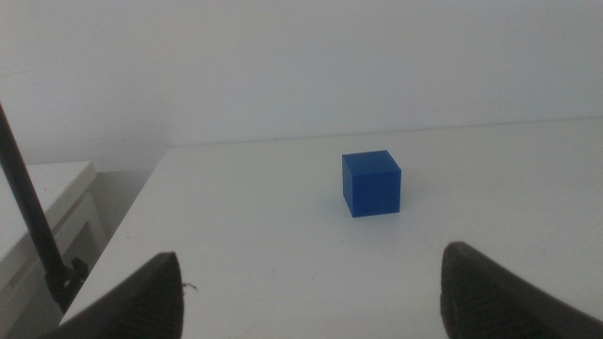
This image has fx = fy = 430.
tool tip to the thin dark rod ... 16 inches
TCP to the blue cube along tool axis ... 12 inches
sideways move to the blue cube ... right by 3 inches
